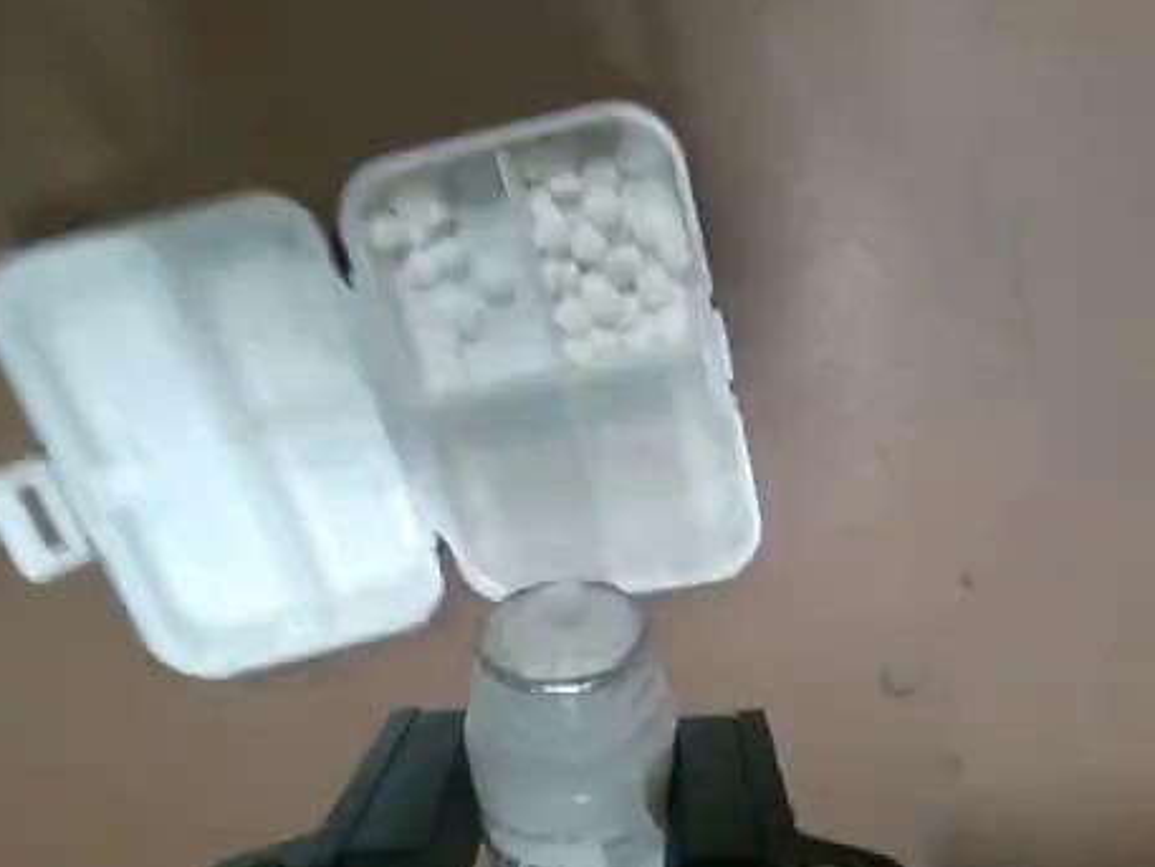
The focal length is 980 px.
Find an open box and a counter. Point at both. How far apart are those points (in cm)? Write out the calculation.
Open box: at (582, 415), depth ≈ 22.0 cm
Counter: at (1037, 216), depth ≈ 21.9 cm
Offset in the image plane ≈ 11.2 cm
Depth offset = 22.0 - 21.9 = 0.1 cm
Distance = √(offset in the image plane² + depth offset²) = √(11.2² + 0.1²) = 11.2 cm
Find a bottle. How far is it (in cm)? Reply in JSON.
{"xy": [557, 724], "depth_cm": 12.1}
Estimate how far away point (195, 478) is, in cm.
23.0
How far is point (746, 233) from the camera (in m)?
0.22
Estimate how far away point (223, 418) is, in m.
0.23
